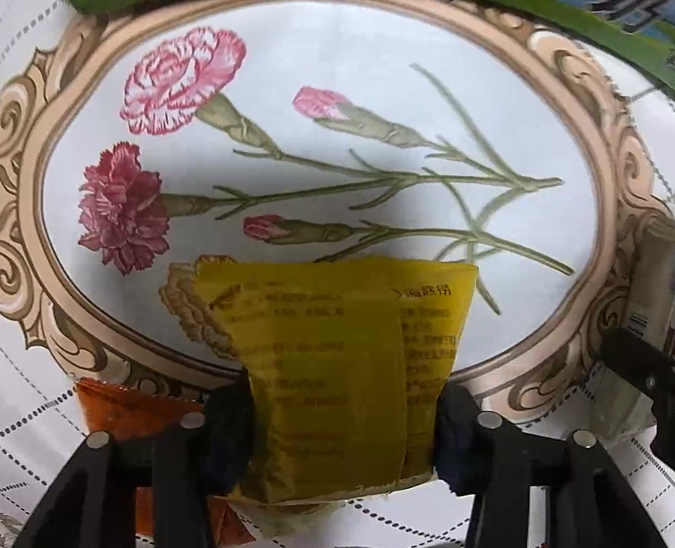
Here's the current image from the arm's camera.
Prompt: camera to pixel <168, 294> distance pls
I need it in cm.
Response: Around 9.4 cm.

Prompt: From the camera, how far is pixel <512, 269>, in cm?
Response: Around 9.3 cm.

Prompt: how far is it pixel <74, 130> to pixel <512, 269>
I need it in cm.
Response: Around 15.2 cm.

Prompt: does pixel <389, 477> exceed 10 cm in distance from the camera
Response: No.

